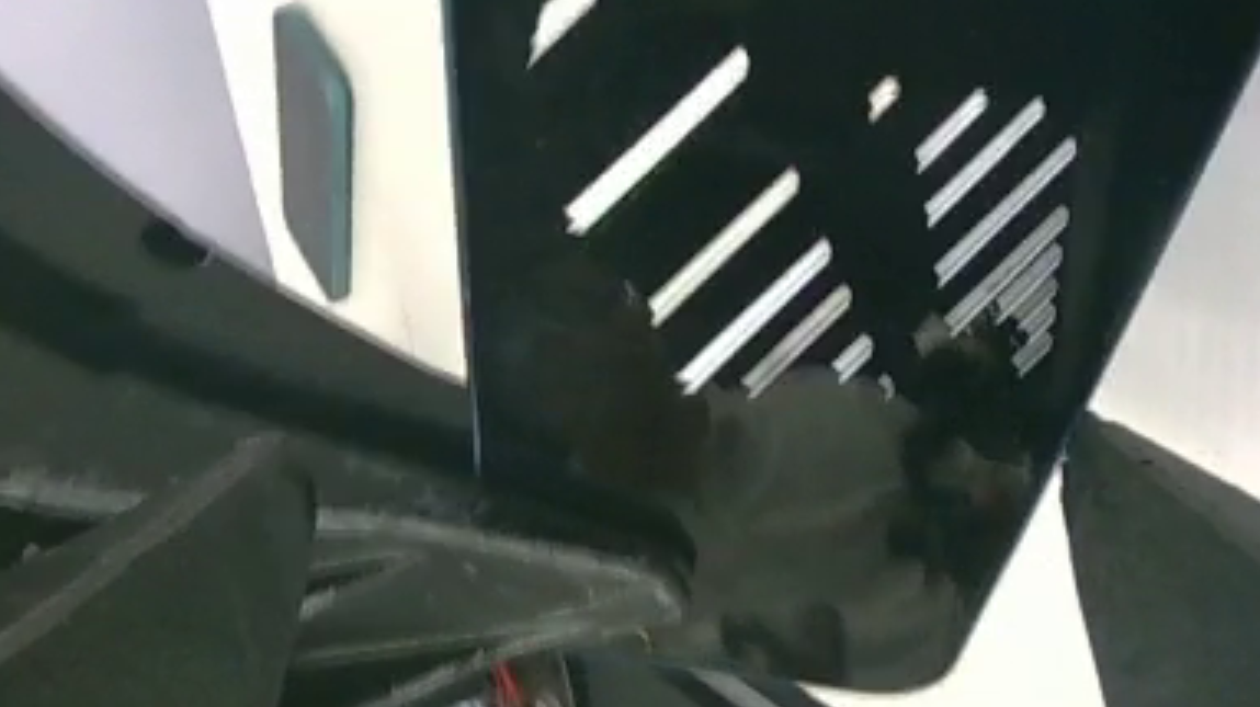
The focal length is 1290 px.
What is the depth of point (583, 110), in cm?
12.2
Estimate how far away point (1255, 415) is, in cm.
23.0
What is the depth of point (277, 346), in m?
0.168
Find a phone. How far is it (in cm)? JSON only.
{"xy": [860, 18], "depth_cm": 11.1}
